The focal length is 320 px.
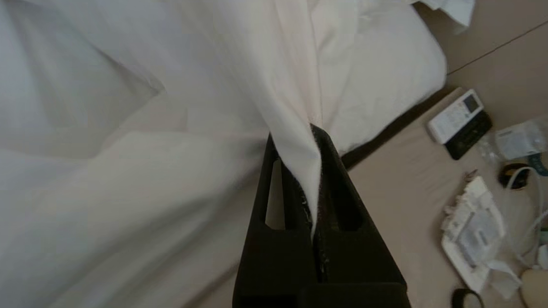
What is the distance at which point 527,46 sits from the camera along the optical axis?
568 mm

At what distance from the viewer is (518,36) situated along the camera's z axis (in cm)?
56.9

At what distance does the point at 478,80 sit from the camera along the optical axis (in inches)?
25.08

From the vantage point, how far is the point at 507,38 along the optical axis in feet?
1.88

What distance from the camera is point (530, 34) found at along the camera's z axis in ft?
1.84

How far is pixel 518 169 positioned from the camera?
1.947 feet

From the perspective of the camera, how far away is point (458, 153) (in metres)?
0.56

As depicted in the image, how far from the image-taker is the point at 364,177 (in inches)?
17.37
